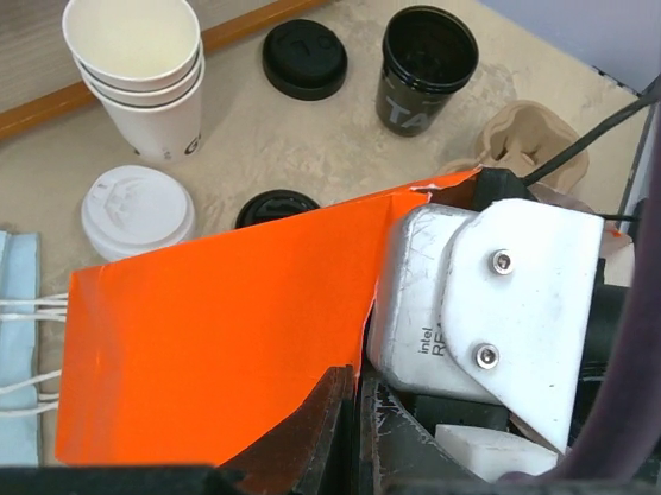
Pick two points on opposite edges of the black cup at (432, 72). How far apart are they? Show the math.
True size: about 8.2 cm
Edges: (383, 67), (469, 77)
Apparent size = sqrt((469 - 383)^2 + (77 - 67)^2) = 87 px
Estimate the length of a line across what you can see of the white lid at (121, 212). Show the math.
True size: about 8.7 cm
Edges: (82, 223), (187, 194)
Apparent size = sqrt((187 - 82)^2 + (223 - 194)^2) = 109 px
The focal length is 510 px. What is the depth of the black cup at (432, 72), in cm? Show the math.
Distance from the camera = focal length * true size / apparent size = 510 * 8.2 / 87 = 48.1 cm
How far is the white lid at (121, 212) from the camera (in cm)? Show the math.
Distance from the camera = focal length * true size / apparent size = 510 * 8.7 / 109 = 40.7 cm
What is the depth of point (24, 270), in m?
0.415
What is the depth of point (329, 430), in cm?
9.4
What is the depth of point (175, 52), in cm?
36.2
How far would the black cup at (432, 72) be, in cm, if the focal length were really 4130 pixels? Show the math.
Distance from the camera = focal length * true size / apparent size = 4130 * 8.2 / 87 = 389.3 cm
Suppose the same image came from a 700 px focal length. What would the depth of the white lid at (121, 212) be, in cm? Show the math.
Distance from the camera = focal length * true size / apparent size = 700 * 8.7 / 109 = 55.9 cm
